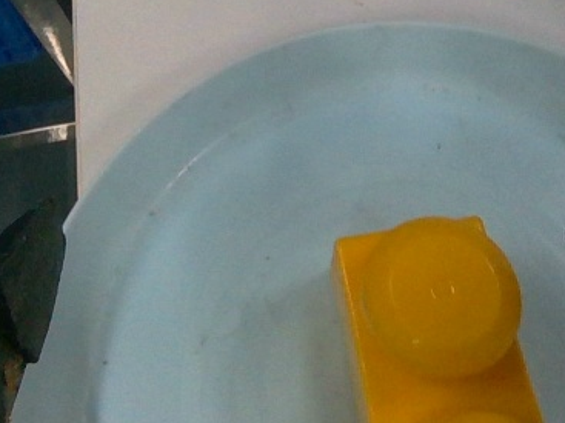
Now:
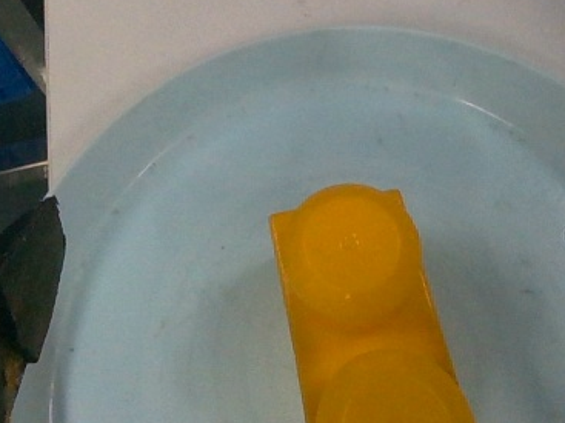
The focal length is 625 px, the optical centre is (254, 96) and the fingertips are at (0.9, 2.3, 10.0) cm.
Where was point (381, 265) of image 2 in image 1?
[477, 317]
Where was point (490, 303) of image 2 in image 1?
[559, 331]
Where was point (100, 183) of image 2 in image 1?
[137, 183]
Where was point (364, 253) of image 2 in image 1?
[459, 302]
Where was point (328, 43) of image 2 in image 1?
[385, 40]
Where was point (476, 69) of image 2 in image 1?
[547, 75]
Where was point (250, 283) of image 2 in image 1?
[298, 298]
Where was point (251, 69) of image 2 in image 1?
[302, 65]
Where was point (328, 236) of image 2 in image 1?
[418, 279]
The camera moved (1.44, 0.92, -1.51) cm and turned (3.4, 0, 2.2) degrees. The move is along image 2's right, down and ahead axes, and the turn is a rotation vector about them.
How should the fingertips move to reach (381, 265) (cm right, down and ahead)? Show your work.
Same point in image 1: (477, 317)
Lens distortion: small
Corrected for the turn = (477, 317) rotated by (-3.4, 0, -2.2) degrees = (491, 351)
Shift in x = 491 - 381 = 110 px
Pixels from centre = 491 - 254 = 237 px
Depth = (focal length * move right - pixels from centre * move ahead) / shift = (625 * 1.44 - 237 * (-1.51)) / 110 = (900 - (-357.87)) / 110 = 1257.87 / 110 = 11.4 cm
Right of the camera = (x - centre x) * depth / focal length = (381 - 254) * 11.4 / 625 = 2.3 cm
Down from the camera = (y - centre y) * depth / focal length = (265 - 96) * 11.4 / 625 = 3.1 cm
From the fingertips = (right, down, depth) - fingertips = (2.3, 3.1, 11.4) - (0.9, 2.3, 10.0) = (1.4, 0.8, 1.4) cm
Between the fingers? maybe
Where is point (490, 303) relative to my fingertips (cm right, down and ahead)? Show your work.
Same point in image 1: (559, 331)
Lens distortion: small
Corrected for the turn = (559, 331) rotated by (-3.4, 0, -2.2) degrees = (576, 362)
Shift in x = 576 - 490 = 86 px
Pixels from centre = 576 - 254 = 322 px
Depth = (focal length * move right - pixels from centre * move ahead) / shift = (625 * 1.44 - 322 * (-1.51)) / 86 = (900 - (-486.22)) / 86 = 1386.22 / 86 = 16.1 cm
Right of the camera = (x - centre x) * depth / focal length = (490 - 254) * 16.1 / 625 = 6.1 cm
Down from the camera = (y - centre y) * depth / focal length = (303 - 96) * 16.1 / 625 = 5.3 cm
From the fingertips = (right, down, depth) - fingertips = (6.1, 5.3, 16.1) - (0.9, 2.3, 10.0) = (5.2, 3.0, 6.1) cm
Between the fingers? no
